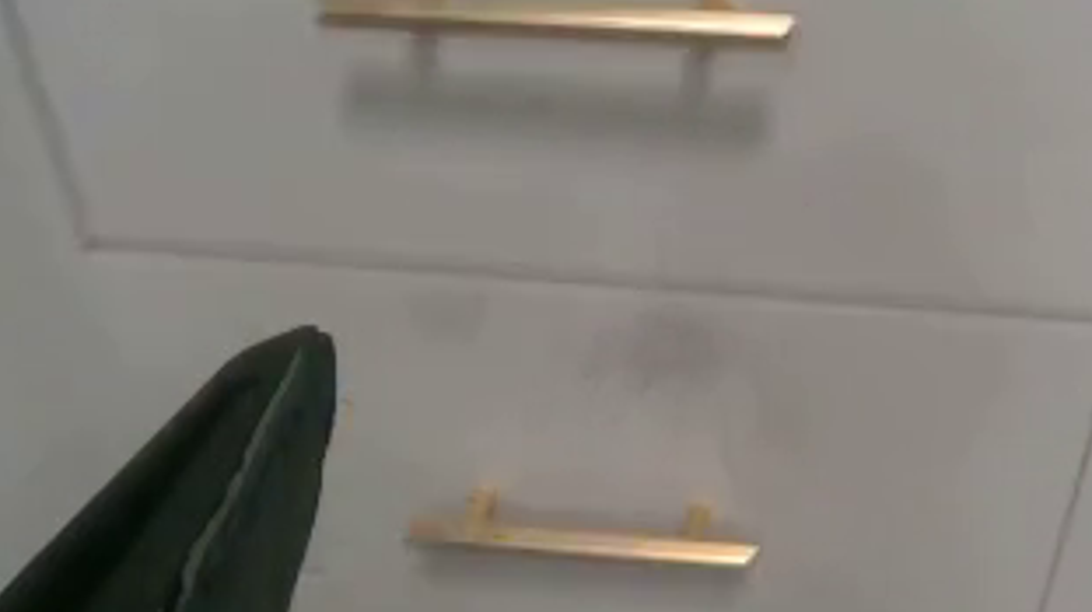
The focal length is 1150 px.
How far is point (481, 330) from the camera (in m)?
0.44
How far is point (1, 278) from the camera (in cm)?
45.0
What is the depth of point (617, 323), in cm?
43.0
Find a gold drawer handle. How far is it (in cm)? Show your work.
Location: (421, 8)
Endpoints: (319, 2), (791, 21)
Apparent size = √((791 − 319)² + (21 − 2)²) = 472 px
Real size ≈ 14.5 cm
Depth = focal length × real size / apparent size = 1150 × 14.5 / 472 = 35.3 cm
